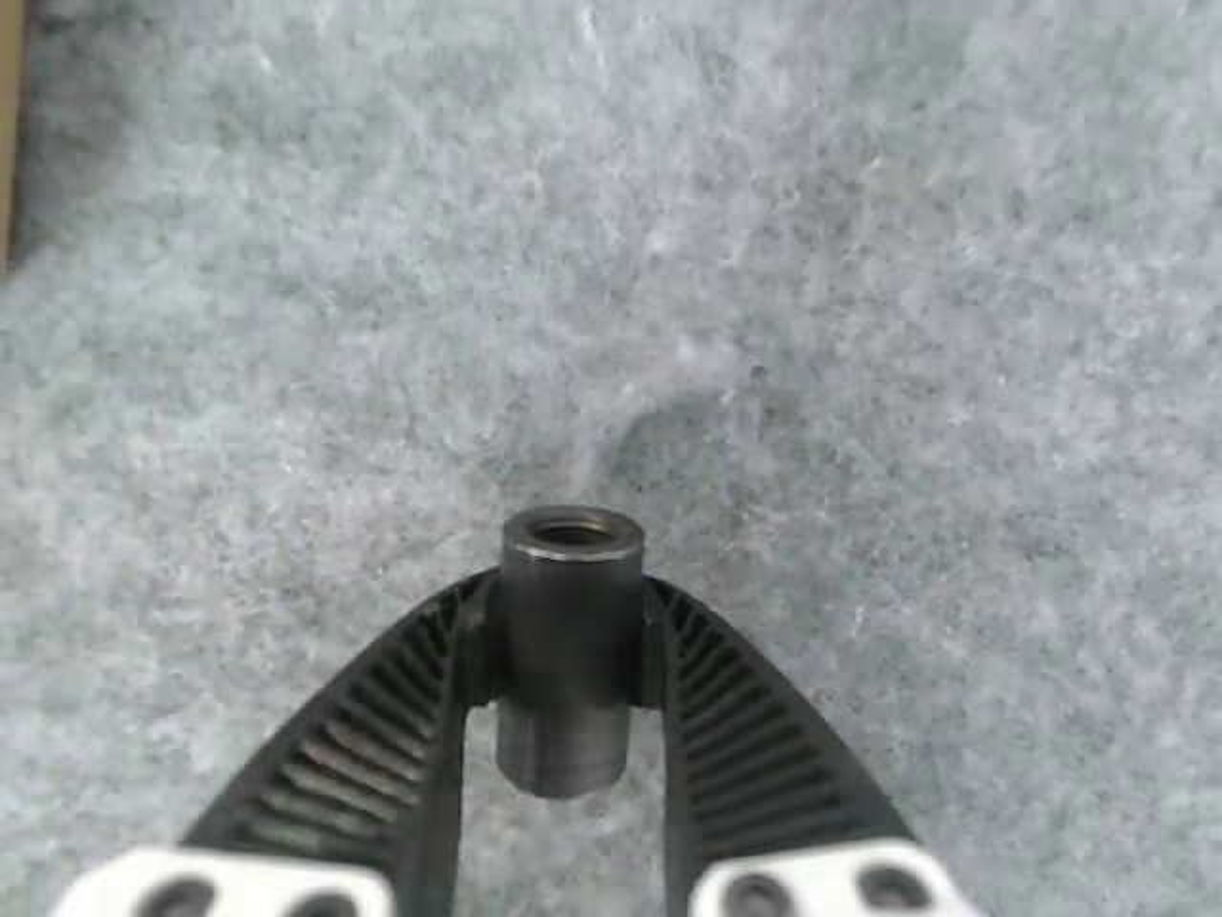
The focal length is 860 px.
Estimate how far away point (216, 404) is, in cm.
12.8
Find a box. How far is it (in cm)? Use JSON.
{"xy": [6, 128], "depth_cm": 11.9}
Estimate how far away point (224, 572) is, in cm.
12.8
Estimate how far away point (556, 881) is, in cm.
13.2
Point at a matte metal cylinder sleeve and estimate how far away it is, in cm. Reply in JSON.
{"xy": [569, 587], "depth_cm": 10.7}
